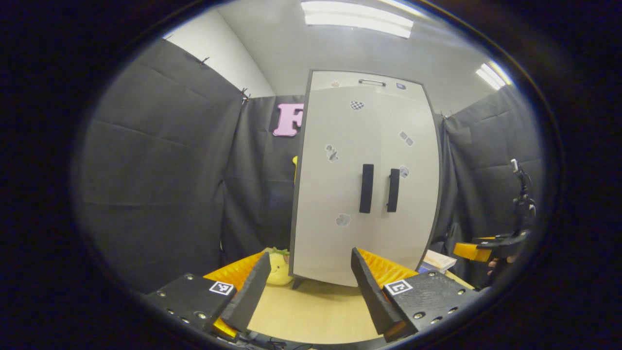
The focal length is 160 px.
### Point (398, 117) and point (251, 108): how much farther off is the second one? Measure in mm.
about 733 mm

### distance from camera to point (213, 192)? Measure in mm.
about 1010 mm

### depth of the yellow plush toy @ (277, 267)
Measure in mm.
about 643 mm

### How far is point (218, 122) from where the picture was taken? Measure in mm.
about 1011 mm

